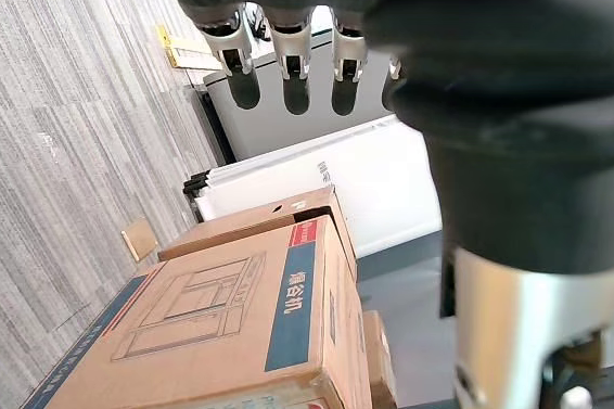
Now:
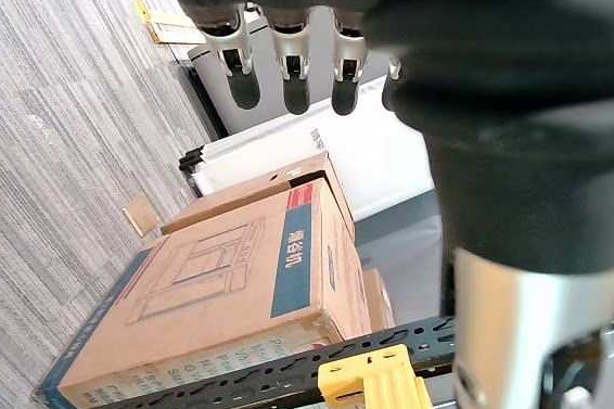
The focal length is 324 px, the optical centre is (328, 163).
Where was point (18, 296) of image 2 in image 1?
[4, 321]
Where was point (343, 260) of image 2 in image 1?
[344, 307]
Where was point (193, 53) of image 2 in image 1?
[209, 79]
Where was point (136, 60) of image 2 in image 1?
[152, 83]
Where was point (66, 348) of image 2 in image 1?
[46, 380]
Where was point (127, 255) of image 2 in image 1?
[120, 281]
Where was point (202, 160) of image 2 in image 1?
[207, 184]
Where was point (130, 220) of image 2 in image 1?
[128, 244]
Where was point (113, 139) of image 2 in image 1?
[120, 160]
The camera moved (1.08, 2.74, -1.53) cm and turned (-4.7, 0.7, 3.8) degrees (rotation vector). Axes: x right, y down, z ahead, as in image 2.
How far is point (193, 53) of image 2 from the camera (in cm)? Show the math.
Same point in image 1: (209, 79)
Lens distortion: small
Corrected for the turn = (209, 79) rotated by (4.7, -0.7, -3.8) degrees = (195, 58)
Shift in y = 58 − 53 = 5 px, too small to triangulate
Estimated depth ≈ 157.3 cm
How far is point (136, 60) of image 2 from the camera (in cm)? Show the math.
Same point in image 1: (152, 83)
Lens distortion: small
Corrected for the turn = (152, 83) rotated by (4.7, -0.7, -3.8) degrees = (137, 66)
Shift in y = 66 − 60 = 6 px, too small to triangulate
Estimated depth ≈ 128.2 cm
